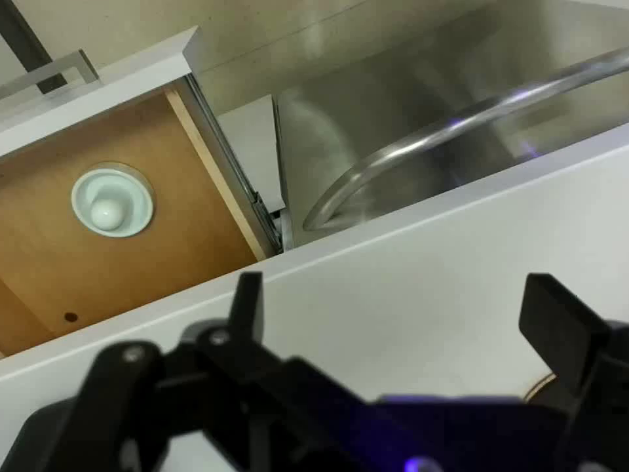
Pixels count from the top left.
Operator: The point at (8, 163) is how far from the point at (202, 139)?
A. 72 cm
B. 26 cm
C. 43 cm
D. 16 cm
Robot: B
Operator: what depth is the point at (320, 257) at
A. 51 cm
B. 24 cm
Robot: A
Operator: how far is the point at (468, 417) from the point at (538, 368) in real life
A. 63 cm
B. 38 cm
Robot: A
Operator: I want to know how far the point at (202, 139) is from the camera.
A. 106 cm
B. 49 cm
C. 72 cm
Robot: B
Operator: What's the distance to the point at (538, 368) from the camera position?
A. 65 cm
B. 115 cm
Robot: A
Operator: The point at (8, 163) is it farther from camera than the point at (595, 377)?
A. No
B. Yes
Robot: B
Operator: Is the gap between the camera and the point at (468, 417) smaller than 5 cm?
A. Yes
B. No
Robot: B
